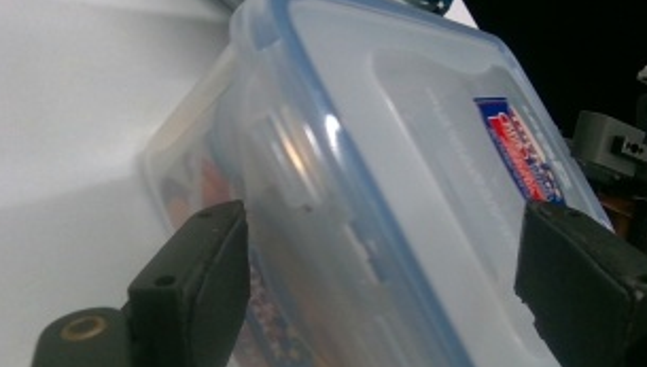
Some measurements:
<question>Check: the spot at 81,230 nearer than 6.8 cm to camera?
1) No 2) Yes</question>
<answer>1</answer>
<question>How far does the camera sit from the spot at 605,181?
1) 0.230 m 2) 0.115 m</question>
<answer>1</answer>
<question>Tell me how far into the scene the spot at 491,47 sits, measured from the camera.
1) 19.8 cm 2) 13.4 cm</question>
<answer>1</answer>
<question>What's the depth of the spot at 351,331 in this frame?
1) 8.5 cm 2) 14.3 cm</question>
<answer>1</answer>
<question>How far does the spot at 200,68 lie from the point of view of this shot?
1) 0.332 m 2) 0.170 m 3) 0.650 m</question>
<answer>2</answer>
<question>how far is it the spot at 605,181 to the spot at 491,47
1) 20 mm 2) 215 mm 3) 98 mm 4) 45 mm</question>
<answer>3</answer>
